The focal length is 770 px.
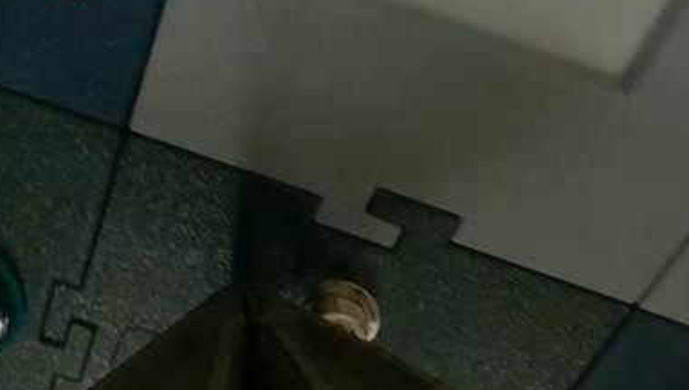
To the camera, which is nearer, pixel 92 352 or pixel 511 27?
pixel 511 27

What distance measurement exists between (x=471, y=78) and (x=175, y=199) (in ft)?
0.183

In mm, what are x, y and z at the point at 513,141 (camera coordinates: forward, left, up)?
(136, -27, 9)

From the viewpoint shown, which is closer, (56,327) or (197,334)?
(197,334)

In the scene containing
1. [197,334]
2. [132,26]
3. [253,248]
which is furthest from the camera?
[253,248]

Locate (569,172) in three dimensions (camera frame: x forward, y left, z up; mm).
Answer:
(139, -37, 4)

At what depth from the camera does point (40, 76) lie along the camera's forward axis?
0.128 meters

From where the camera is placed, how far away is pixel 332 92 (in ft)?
0.431

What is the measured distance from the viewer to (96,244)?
5.67 inches

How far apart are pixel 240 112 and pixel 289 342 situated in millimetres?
57

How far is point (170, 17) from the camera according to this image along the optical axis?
0.407 ft

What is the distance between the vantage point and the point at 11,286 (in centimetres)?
14.6

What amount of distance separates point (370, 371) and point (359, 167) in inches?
2.47

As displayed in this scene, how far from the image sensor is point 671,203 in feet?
0.467

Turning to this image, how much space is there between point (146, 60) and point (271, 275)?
48 millimetres

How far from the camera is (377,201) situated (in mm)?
141

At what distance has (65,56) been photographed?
0.126 metres

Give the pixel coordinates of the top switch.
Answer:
(343,311)
